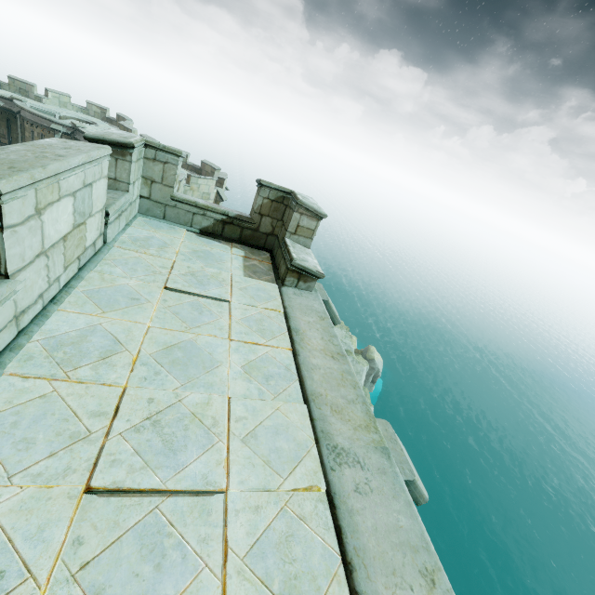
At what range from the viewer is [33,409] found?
87.5 inches

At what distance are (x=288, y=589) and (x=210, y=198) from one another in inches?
1038

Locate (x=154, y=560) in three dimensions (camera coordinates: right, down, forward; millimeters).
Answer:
(-854, 1573, 1781)

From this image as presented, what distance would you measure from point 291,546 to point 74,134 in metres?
38.2

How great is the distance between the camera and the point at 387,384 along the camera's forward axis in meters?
46.8

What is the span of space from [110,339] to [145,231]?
2902 mm

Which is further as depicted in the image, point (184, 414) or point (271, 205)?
point (271, 205)

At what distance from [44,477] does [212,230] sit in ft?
16.2

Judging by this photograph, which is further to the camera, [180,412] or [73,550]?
[180,412]

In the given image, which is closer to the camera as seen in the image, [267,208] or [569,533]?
[267,208]

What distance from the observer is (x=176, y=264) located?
15.3ft

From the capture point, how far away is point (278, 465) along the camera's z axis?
251 cm

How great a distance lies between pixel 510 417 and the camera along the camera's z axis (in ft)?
197

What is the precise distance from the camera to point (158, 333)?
10.9 ft

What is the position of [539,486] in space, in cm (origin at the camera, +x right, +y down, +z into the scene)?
(3411, 2665, 4191)

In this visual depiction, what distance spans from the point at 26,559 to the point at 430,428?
50.7 m

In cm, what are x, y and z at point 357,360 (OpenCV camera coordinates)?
(631, 660, 3128)

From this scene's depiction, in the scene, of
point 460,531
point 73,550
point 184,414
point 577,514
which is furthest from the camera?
point 577,514

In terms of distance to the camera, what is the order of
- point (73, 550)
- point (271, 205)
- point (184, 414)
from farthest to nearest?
point (271, 205), point (184, 414), point (73, 550)

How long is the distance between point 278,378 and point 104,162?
3.43 m

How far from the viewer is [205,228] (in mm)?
6098

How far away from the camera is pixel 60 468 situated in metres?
1.98

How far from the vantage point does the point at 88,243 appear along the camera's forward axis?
12.5 feet
